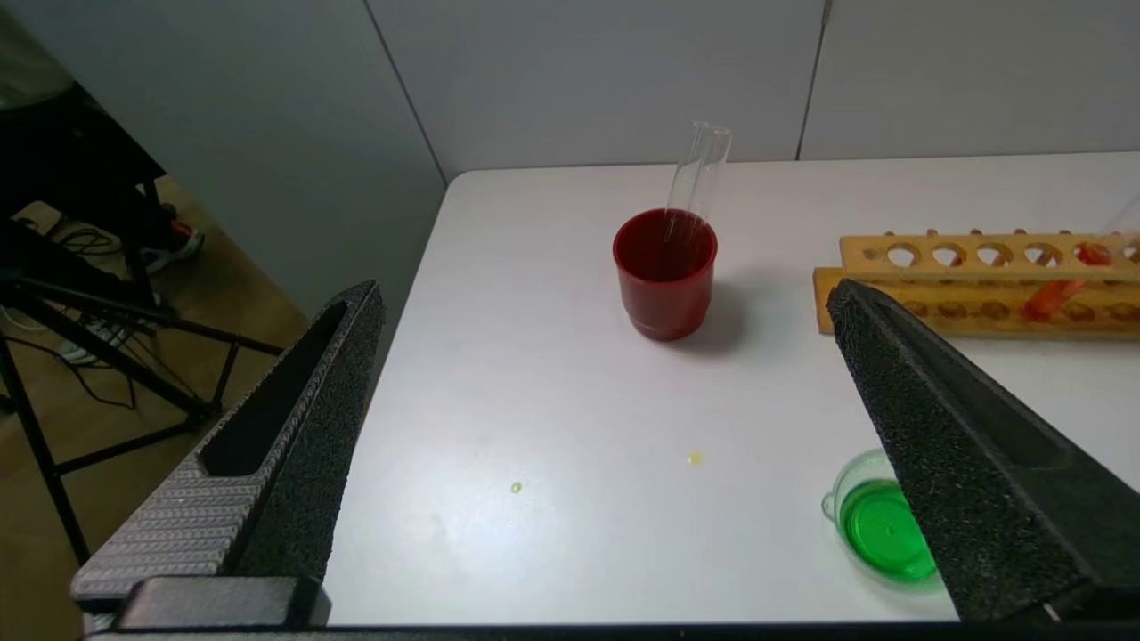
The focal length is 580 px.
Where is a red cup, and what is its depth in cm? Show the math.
Pixel: (663, 265)
Edge pixels: (652, 338), (670, 210)
Size in pixels = √((670 - 652)² + (338 - 210)²) = 129 px
Actual size ≈ 11.0 cm
Depth = focal length × actual size / size in pixels = 580 × 11.0 / 129 = 49.5 cm
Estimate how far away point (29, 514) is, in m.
1.488
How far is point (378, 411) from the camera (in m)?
0.524
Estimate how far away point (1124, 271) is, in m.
0.381
